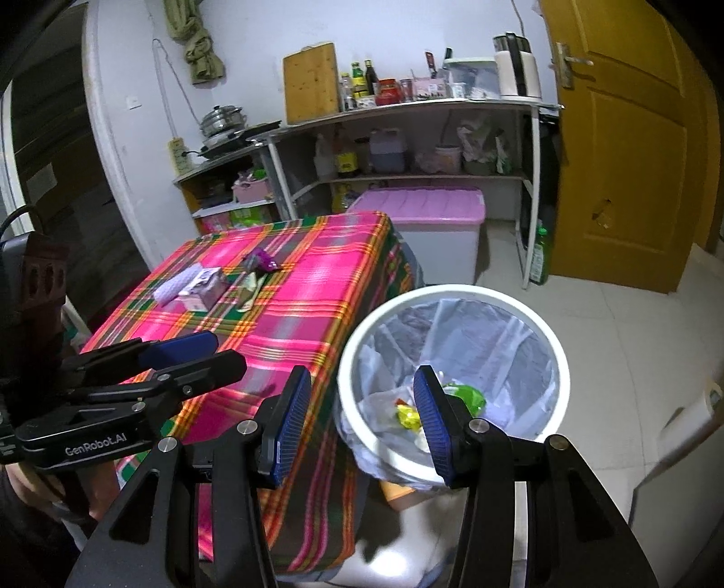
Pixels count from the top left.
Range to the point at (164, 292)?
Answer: 42.0 centimeters
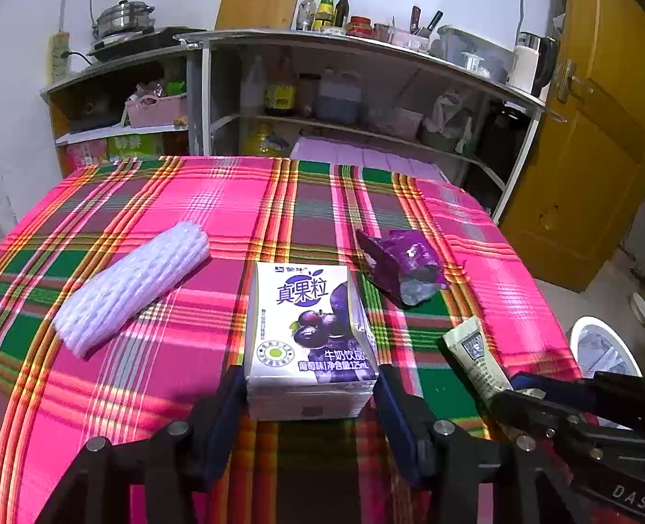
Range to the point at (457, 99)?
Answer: 82.3 centimeters
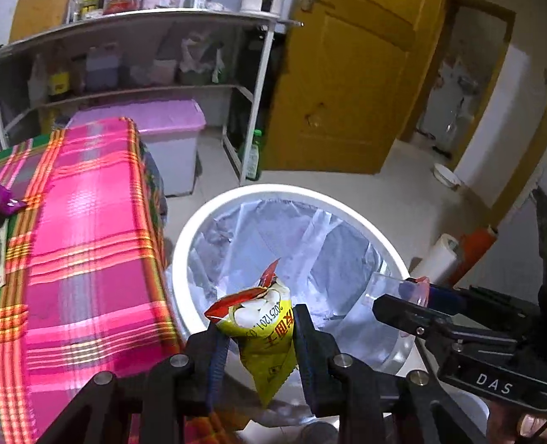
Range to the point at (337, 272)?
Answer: 34.8 centimeters
